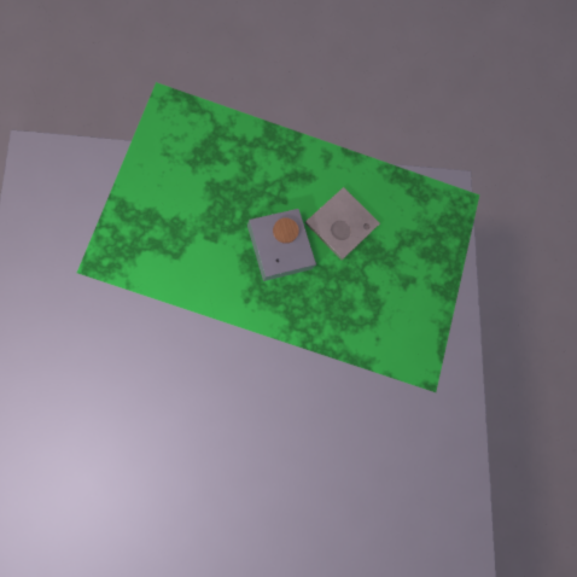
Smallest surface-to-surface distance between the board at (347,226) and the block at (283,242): 0.012 meters
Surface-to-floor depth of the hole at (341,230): 0.004 meters
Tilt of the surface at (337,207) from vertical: 90 degrees
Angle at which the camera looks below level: 73 degrees
